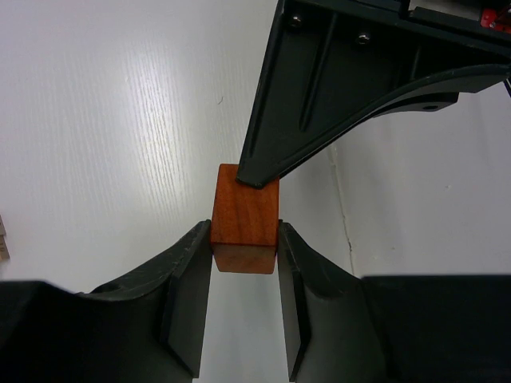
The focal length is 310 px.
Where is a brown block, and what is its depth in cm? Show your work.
Location: (245, 211)
Edge pixels: (212, 217), (277, 220)
Span in pixels = sqrt((277 - 212)**2 + (220 - 217)**2) = 65 px
Actual span ~ 2.9 cm
Depth = focal length * actual span / span in pixels = 310 * 2.9 / 65 = 13.8 cm
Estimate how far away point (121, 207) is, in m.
0.34
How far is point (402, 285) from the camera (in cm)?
3.4
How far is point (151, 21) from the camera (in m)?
0.36
